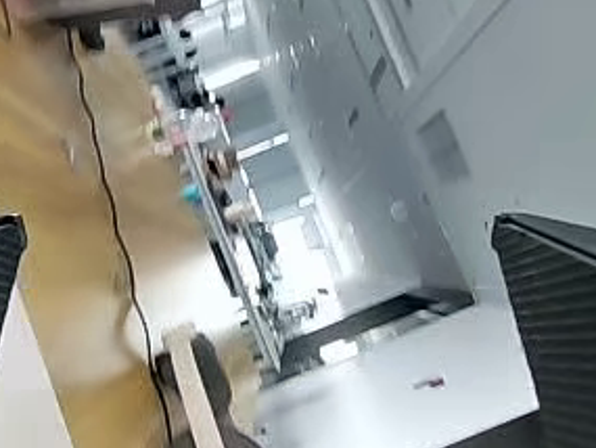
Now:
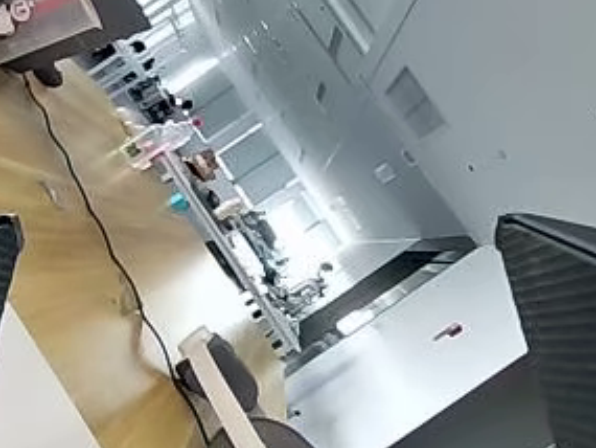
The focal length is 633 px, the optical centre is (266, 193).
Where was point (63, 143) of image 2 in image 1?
[93, 109]
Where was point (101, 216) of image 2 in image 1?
[113, 190]
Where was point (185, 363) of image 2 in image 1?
[165, 355]
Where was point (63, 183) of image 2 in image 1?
[84, 148]
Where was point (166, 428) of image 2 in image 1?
[133, 414]
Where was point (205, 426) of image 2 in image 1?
[172, 422]
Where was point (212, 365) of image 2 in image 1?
[191, 363]
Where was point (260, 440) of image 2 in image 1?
out of view
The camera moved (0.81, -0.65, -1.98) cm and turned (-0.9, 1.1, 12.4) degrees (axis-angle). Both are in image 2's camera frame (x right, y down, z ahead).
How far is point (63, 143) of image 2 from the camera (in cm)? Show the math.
Same point in image 1: (93, 109)
Lens distortion: small
Without the rotation = (93, 109) rotated by (0.9, -1.1, -12.4) degrees = (64, 139)
Shift in y = 139 - 143 = -4 px, too small to triangulate
Depth ~ 100.8 cm
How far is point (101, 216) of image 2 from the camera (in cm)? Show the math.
Same point in image 1: (113, 190)
Lens distortion: small
Without the rotation = (113, 190) rotated by (0.9, -1.1, -12.4) degrees = (102, 214)
Shift in y = 214 - 216 = -2 px, too small to triangulate
Depth ~ 93.3 cm
